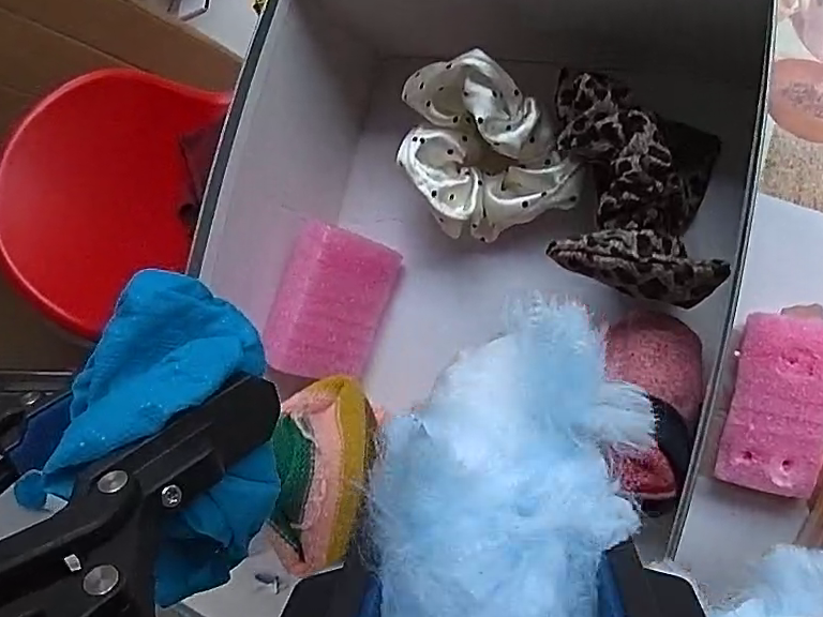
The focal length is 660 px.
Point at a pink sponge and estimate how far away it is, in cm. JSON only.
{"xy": [340, 279], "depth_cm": 29.2}
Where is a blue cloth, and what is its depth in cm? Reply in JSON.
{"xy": [174, 341], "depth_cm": 14.4}
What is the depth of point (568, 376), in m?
0.108
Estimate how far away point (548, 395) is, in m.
0.107
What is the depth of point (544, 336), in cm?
11.0
